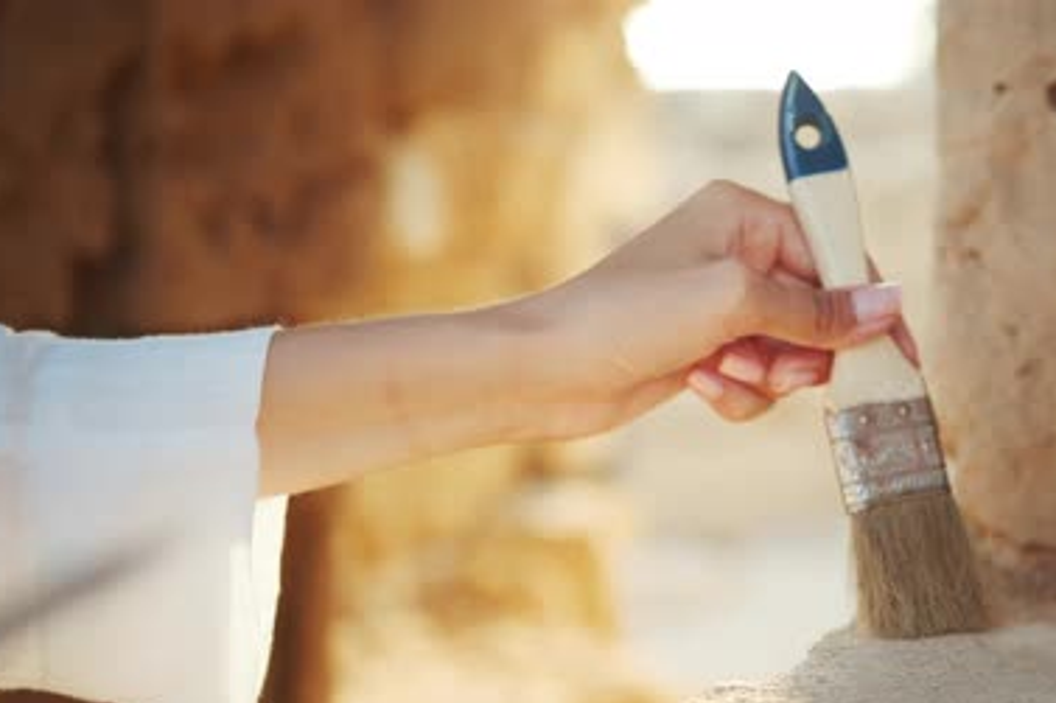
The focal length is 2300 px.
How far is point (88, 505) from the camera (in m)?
0.731
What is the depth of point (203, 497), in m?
0.734
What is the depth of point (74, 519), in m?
0.731
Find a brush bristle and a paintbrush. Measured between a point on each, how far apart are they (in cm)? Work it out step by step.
Brush bristle: at (914, 569), depth ≈ 79.5 cm
Paintbrush: at (880, 415), depth ≈ 81.5 cm
Difference across the image ≈ 5.5 cm
Depth difference = 81.5 - 79.5 = 2.0 cm
Distance = √(difference across the image² + depth difference²) = √(5.5² + 2.0²) = 5.9 cm
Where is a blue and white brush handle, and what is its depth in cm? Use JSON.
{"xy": [836, 245], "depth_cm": 82.9}
